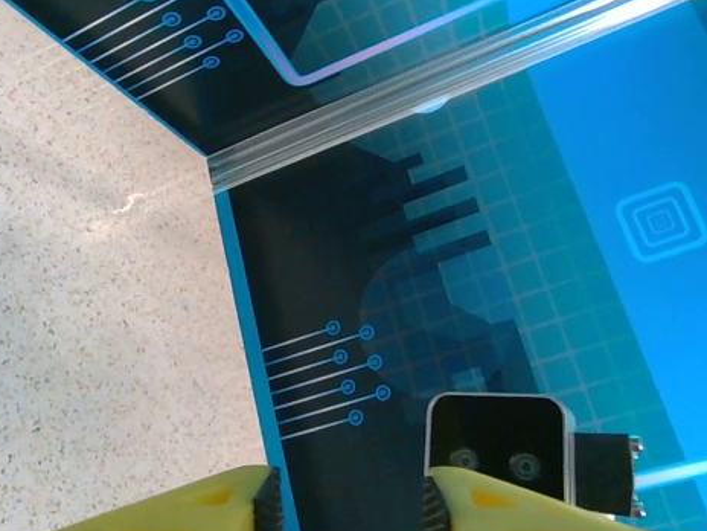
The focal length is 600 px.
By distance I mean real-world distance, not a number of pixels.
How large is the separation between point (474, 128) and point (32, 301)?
20.90 inches

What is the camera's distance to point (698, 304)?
606 mm

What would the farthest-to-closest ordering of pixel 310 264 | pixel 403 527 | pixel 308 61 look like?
pixel 310 264 → pixel 308 61 → pixel 403 527

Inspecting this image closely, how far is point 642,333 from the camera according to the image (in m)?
0.616

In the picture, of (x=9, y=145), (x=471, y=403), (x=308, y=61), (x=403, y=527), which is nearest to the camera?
(x=471, y=403)

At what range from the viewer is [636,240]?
640mm

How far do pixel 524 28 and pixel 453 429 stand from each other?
64.5cm

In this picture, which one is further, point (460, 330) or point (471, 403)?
point (460, 330)

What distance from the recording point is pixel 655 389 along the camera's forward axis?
599 millimetres

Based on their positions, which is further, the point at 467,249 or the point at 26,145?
the point at 467,249

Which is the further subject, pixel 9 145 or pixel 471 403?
pixel 9 145

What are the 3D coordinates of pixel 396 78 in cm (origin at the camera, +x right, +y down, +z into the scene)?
(5.4, -23.2, 74.3)

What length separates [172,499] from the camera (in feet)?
0.248

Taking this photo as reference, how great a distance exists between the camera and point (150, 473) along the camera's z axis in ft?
1.458

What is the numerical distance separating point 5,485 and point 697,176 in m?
0.679

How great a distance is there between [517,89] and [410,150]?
146 millimetres

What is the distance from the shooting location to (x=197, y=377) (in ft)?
1.834

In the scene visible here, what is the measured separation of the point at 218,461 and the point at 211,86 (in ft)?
1.341

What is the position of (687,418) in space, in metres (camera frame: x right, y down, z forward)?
(0.330, 0.151, 0.583)

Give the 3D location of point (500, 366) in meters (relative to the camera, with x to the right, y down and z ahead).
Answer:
(0.161, 0.111, 0.652)

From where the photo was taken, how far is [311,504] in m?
0.676

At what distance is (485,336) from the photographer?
66.6 cm

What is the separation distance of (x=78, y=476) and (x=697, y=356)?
1.865ft
